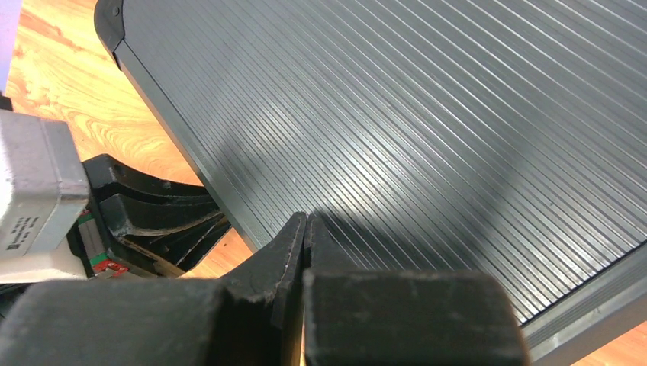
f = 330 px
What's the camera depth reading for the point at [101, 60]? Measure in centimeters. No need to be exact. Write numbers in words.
thirty-nine centimetres
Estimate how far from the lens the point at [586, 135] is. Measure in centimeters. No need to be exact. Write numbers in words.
eleven centimetres
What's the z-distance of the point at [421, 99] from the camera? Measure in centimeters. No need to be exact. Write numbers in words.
thirteen centimetres
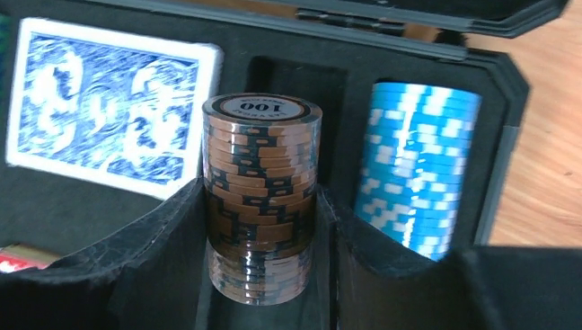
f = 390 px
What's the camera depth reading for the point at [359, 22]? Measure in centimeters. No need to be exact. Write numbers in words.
fifteen centimetres
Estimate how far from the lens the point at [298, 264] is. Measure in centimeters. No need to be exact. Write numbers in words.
fourteen centimetres
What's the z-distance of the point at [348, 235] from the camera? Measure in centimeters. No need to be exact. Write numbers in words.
nine centimetres
